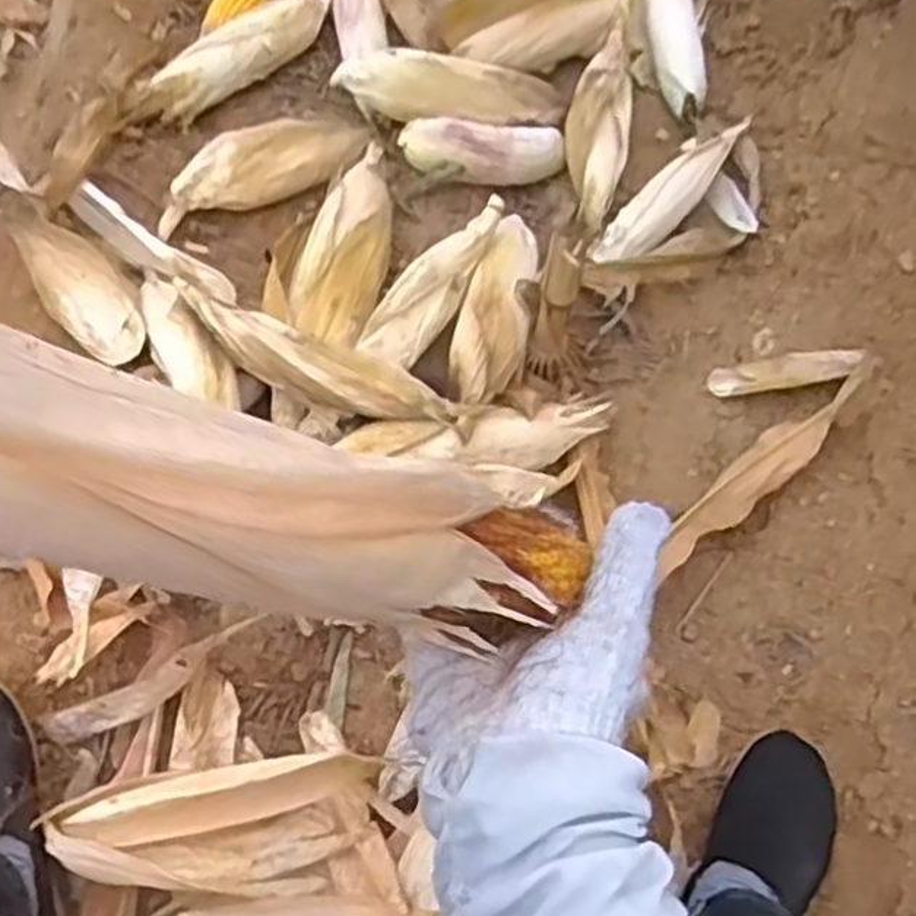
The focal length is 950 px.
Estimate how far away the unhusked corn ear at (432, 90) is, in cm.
99.2
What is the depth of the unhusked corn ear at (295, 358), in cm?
87.6
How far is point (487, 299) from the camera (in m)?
0.89
